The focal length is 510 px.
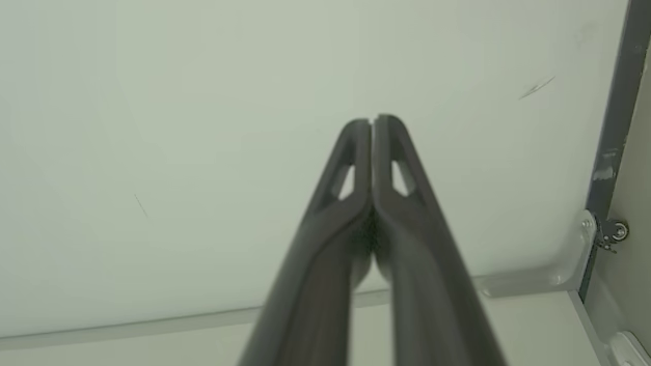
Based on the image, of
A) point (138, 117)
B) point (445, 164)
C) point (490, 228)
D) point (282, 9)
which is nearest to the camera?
point (282, 9)

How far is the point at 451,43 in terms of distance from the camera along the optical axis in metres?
0.689

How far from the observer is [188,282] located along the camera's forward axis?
0.973m

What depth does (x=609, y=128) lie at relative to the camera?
811 millimetres

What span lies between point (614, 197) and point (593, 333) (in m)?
0.244

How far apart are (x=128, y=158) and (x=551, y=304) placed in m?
0.793

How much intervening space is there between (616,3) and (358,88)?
1.234ft

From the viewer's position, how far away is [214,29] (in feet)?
2.131

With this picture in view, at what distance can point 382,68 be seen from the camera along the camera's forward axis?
709 millimetres

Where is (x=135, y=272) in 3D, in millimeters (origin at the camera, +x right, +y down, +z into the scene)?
(-334, 155, 943)

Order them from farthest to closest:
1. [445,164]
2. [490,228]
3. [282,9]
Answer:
[490,228]
[445,164]
[282,9]

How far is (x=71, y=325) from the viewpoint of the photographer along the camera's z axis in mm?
1032

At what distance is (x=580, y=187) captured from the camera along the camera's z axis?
35.38 inches

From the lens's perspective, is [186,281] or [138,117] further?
[186,281]

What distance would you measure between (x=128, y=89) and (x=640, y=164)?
786 millimetres

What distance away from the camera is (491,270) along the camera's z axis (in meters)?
1.035

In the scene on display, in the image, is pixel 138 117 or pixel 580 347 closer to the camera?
pixel 138 117

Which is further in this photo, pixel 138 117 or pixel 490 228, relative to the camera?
pixel 490 228

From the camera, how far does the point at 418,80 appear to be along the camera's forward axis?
72.7 cm

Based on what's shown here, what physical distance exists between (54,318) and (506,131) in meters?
0.889

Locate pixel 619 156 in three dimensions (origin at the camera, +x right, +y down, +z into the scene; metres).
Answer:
(0.499, -0.045, 0.849)

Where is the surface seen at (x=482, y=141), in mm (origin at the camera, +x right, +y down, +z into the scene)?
(252, -67, 813)

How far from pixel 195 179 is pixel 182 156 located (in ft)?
0.165
